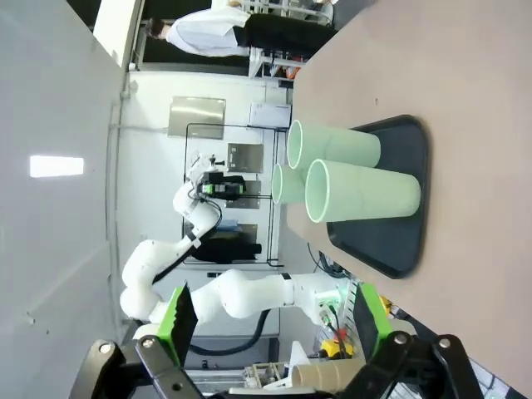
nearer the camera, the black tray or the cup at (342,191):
the cup
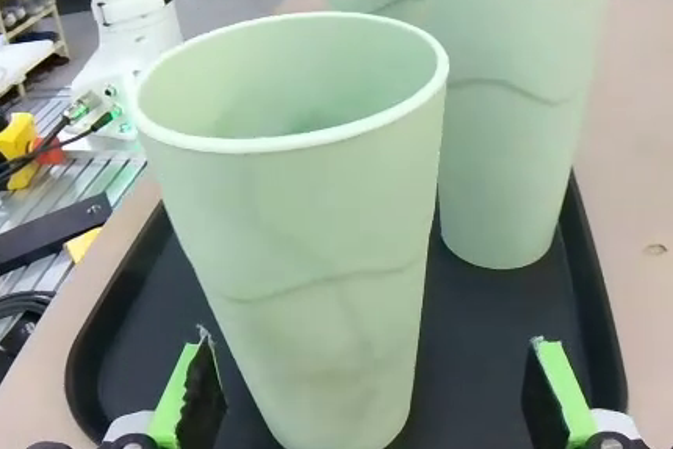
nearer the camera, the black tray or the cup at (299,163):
the cup
